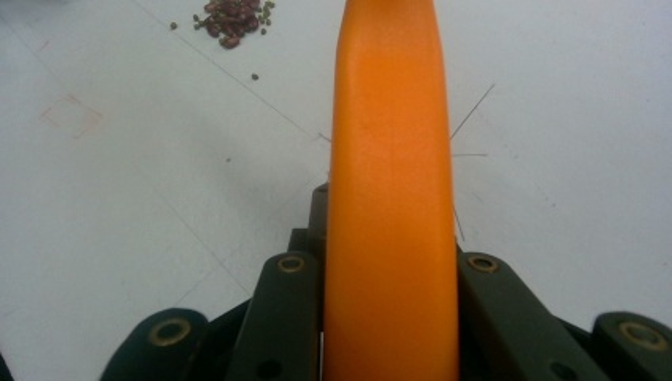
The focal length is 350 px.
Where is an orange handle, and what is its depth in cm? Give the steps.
Location: (390, 288)
Endpoints: (330, 190), (450, 190)
Size in the image = 450 - 330 = 120 px
Actual size ≈ 2.4 cm
Depth = focal length × actual size / size in the image = 350 × 2.4 / 120 = 7.0 cm
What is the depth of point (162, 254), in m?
0.20
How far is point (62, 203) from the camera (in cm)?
21.5
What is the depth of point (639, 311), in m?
0.16
